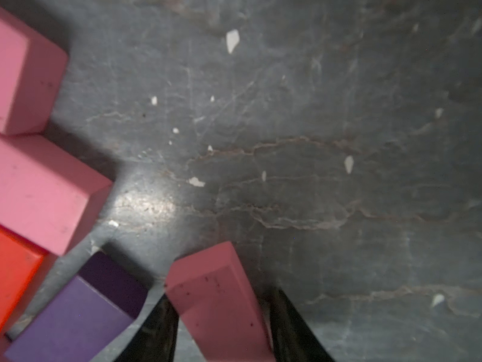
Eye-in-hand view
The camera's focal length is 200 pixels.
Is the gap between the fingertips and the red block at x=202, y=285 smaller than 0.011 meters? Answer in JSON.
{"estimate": false}
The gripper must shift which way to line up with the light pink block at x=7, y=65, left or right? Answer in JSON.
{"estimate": "left"}
